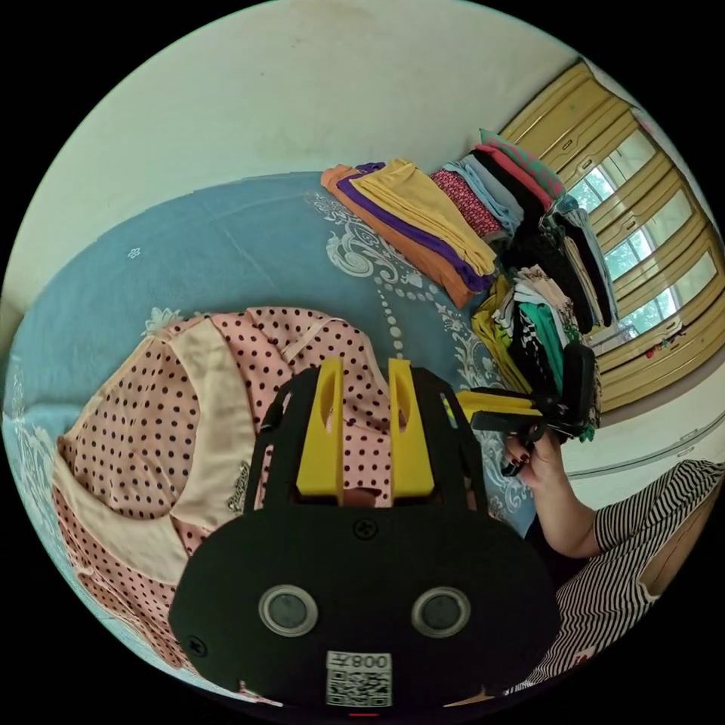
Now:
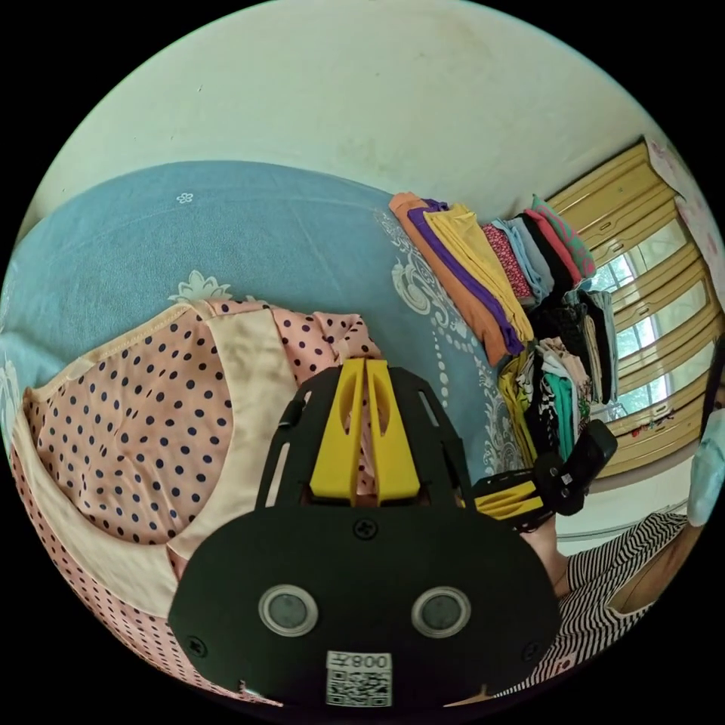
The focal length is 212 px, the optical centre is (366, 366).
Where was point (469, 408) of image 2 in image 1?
[433, 356]
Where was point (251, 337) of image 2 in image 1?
[201, 344]
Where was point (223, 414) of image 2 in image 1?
[192, 406]
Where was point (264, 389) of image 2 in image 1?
[214, 378]
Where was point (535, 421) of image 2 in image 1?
[522, 356]
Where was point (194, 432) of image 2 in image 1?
[176, 424]
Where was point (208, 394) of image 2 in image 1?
[179, 394]
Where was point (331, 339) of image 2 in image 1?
[261, 325]
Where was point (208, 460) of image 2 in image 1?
[189, 442]
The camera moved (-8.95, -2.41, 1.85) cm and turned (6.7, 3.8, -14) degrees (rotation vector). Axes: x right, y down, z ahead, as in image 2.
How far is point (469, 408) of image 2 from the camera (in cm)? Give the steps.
Same point in image 1: (433, 356)
Lens distortion: too large to triangulate
Depth by eye ≈ 33.2 cm
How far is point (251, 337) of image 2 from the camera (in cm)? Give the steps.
Same point in image 1: (201, 344)
Lens distortion: too large to triangulate
Depth by eye ≈ 17.0 cm
